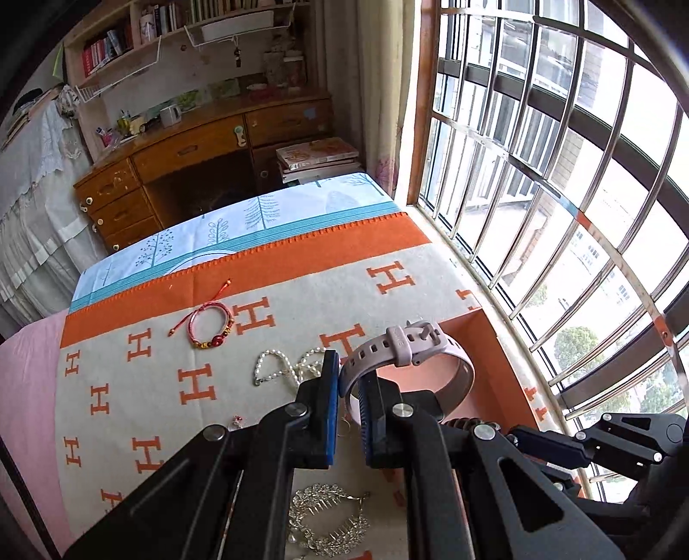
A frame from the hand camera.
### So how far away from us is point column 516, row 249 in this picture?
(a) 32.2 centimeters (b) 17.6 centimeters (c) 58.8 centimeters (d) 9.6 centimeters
c

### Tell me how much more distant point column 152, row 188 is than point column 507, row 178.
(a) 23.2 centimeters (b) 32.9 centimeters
b

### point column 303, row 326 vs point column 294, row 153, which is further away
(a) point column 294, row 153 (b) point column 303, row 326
a

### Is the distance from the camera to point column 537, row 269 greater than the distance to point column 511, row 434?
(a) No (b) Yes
b

